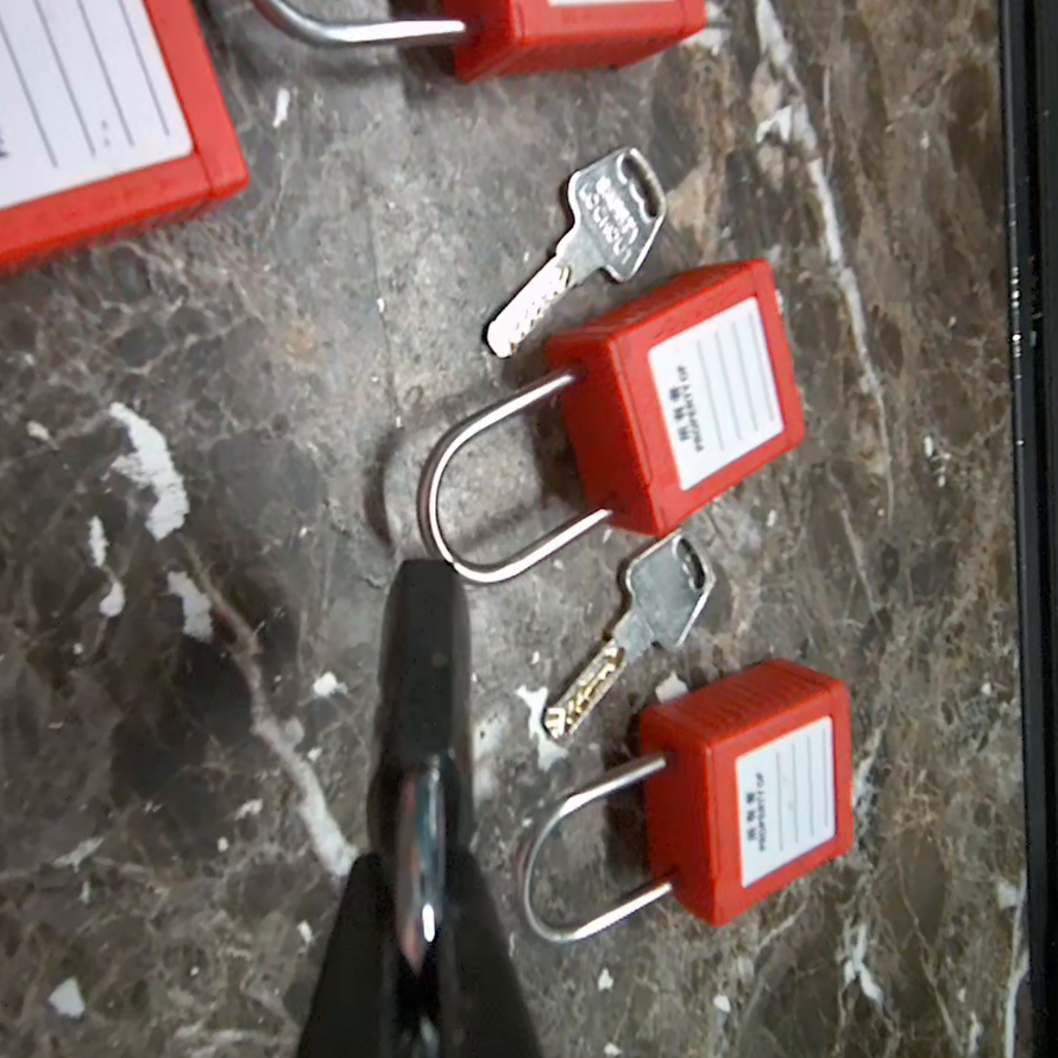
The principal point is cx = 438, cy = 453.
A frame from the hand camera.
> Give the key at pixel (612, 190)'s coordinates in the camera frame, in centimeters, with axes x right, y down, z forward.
[4.0, -4.7, 16.5]
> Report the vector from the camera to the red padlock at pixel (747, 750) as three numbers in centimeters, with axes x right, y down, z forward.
[6.9, 6.2, 16.7]
